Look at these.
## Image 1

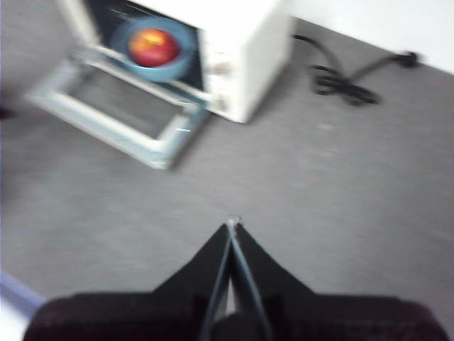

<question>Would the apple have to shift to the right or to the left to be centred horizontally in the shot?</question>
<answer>right</answer>
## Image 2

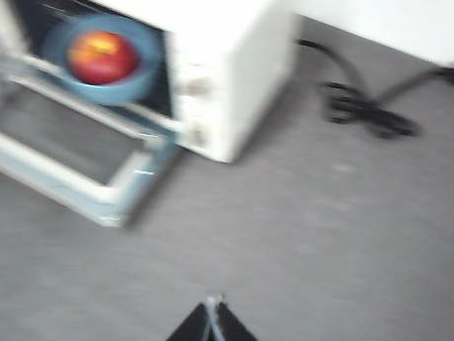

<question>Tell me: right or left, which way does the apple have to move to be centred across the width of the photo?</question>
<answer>right</answer>
